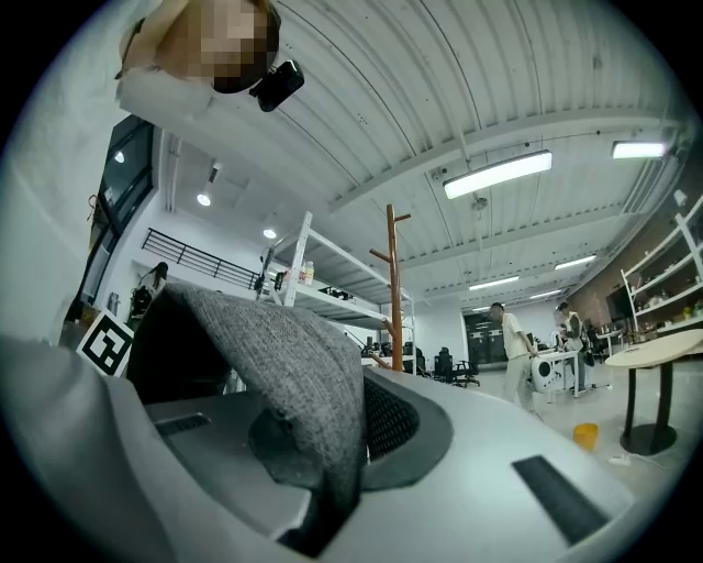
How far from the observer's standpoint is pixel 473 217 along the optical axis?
2.07 meters

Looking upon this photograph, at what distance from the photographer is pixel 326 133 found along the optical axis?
1.27m

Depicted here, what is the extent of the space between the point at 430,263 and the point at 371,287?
168.0cm

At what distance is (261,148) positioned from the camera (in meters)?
1.37

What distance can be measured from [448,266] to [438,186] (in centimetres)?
216.7

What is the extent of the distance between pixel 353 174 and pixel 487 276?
414.6 cm

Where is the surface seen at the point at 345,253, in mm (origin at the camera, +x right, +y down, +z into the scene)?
(-73, -245, 1367)

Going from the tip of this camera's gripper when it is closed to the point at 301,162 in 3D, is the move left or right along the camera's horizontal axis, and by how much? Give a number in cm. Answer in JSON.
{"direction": "left", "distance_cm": 57.9}

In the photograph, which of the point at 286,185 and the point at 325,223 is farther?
the point at 325,223

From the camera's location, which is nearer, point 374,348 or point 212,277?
point 374,348

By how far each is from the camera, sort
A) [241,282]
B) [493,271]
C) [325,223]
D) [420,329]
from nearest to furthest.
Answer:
[325,223] < [493,271] < [241,282] < [420,329]

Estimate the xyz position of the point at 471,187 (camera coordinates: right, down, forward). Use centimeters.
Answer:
(115.1, -93.4, 129.2)

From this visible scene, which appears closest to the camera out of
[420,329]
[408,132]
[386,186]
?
[408,132]

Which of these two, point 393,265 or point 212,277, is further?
point 212,277

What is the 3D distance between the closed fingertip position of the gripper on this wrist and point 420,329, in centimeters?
573.7

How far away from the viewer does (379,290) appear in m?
2.13

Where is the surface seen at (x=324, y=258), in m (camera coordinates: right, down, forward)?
(-0.262, -0.212, 1.446)

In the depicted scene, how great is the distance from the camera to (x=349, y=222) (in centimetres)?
246.8

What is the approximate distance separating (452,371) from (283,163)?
584.3cm

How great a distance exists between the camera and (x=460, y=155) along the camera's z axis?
1.16m

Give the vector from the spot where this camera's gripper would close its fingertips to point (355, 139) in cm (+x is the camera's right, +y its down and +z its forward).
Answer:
(1.8, -146.4, 122.3)

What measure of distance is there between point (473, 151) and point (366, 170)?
1.12 metres

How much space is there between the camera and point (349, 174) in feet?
5.63

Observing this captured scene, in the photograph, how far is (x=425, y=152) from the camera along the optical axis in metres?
1.34

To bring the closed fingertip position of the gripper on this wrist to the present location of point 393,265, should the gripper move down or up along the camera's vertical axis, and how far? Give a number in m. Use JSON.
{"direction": "up", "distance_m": 0.117}

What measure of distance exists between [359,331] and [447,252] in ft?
12.38

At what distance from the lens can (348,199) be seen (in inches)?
74.67
